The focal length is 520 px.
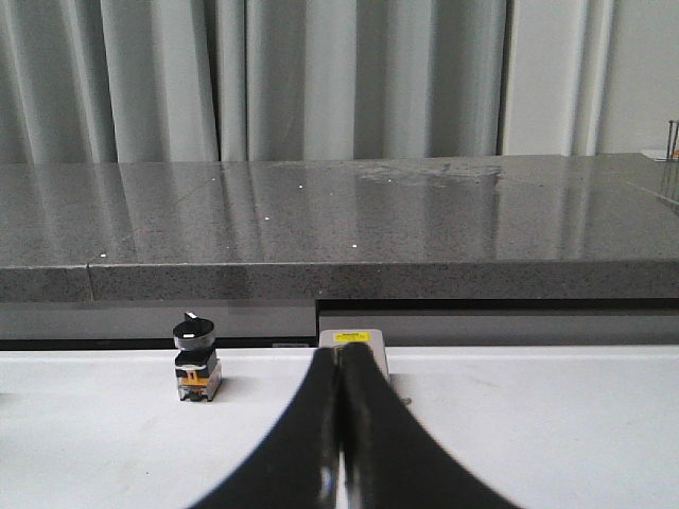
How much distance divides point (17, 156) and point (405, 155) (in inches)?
33.52

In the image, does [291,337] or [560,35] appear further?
[560,35]

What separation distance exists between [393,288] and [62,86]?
95.0 centimetres

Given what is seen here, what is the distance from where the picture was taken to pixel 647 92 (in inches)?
41.38

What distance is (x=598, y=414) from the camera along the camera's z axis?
432mm

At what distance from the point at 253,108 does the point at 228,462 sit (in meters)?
0.821

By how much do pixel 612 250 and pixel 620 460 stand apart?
0.216m

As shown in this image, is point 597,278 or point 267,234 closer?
point 597,278

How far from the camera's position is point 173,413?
44.8cm

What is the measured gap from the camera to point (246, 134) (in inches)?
43.66

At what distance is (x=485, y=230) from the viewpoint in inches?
23.67

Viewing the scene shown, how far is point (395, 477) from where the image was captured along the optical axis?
0.217ft

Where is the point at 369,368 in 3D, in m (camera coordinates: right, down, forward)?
(0.006, 0.024, 0.100)

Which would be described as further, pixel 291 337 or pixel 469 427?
pixel 291 337

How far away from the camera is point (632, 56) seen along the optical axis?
3.368 feet

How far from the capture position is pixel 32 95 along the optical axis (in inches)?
43.30

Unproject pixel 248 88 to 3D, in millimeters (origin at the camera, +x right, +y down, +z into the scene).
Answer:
(-178, -313, 1068)

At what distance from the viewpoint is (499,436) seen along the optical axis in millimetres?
409

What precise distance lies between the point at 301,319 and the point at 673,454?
0.332 m

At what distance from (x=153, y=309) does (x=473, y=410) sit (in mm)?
327

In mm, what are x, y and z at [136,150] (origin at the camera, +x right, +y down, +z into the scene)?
(-431, -199, 1134)

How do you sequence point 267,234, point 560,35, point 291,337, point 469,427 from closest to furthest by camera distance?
1. point 469,427
2. point 291,337
3. point 267,234
4. point 560,35

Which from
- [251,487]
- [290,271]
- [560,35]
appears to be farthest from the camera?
[560,35]
